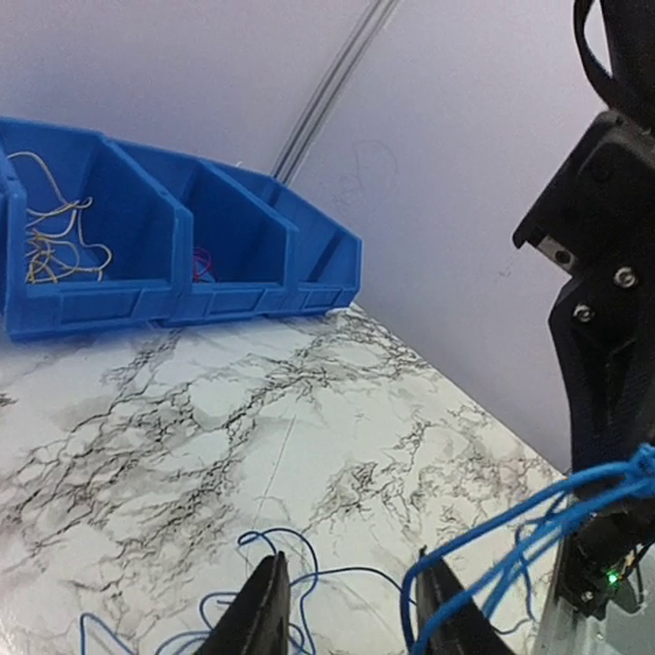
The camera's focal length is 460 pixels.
- how far is the marble from the camera along each axis (x right, y up, z backward)? give three numbers in centimeters.
= (-16.0, -8.5, -24.5)
- Taking the point where the gripper's fingers meet when closed as the origin, give the x, y, z location of the knot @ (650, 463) in centimeters along the camera axes, x right, y up, z backward.
= (6.4, 2.6, 1.0)
